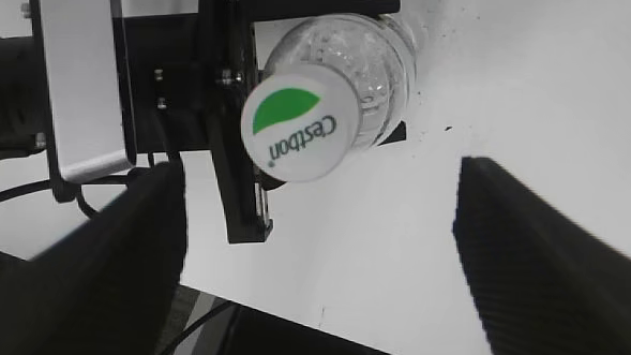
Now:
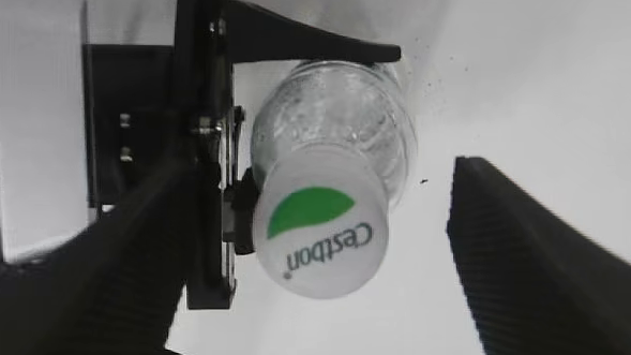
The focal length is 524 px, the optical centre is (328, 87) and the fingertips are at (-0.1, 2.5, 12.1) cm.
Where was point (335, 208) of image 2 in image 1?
[304, 105]
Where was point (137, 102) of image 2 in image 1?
[168, 58]
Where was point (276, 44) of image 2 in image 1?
[283, 3]
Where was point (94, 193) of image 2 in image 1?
[132, 138]
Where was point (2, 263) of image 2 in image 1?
[59, 177]
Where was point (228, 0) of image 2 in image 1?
out of view
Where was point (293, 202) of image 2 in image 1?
[271, 101]
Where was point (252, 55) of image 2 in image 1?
[264, 14]
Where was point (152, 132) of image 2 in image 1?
[181, 83]
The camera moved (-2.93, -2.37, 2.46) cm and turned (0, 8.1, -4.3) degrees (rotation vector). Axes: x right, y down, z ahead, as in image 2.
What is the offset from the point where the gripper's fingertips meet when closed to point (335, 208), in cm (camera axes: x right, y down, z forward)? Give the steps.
Same point in image 1: (304, 105)
Lens distortion: small
Corrected for the turn = (304, 105) rotated by (0, -8.1, 4.3) degrees = (228, 101)
Disparity in x = 228 - 335 = -107 px
Pixels from centre = 228 - 328 = -100 px
Depth = (focal length × move right - pixels from centre × move ahead) / disparity = (524 × (-2.93) - (-100) × 2.46) / (-107) = (-1535.32 - (-246)) / (-107) = -1289.32 / (-107) = 12.0 cm
Right of the camera = (x - centre x) × depth / focal length = (335 - 328) × 12.0 / 524 = 0.2 cm
Down from the camera = (y - centre y) × depth / focal length = (208 - 87) × 12.0 / 524 = 2.8 cm
From the fingertips = (right, down, depth) - fingertips = (0.2, 2.8, 12.0) - (-0.1, 2.5, 12.1) = (0.3, 0.3, -0.1) cm
If I closed now, would that point be between the fingertips? yes
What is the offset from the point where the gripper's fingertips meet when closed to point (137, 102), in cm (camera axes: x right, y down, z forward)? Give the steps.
Same point in image 1: (168, 58)
Lens distortion: small
Corrected for the turn = (168, 58) rotated by (0, -8.1, 4.3) degrees = (86, 41)
Disparity in y = 41 - 102 = -61 px
Pixels from centre = 41 - 87 = -46 px
Depth = (focal length × move down - pixels from centre × move ahead) / disparity = (524 × (-2.37) - (-46) × 2.46) / (-61) = (-1241.88 - (-113.16)) / (-61) = -1128.72 / (-61) = 18.5 cm
Right of the camera = (x - centre x) × depth / focal length = (137 - 328) × 18.5 / 524 = -6.7 cm
Down from the camera = (y - centre y) × depth / focal length = (102 - 87) × 18.5 / 524 = 0.5 cm
From the fingertips = (right, down, depth) - fingertips = (-6.7, 0.5, 18.5) - (-0.1, 2.5, 12.1) = (-6.6, -2.0, 6.4) cm
If I closed now, would that point be between the fingertips? no
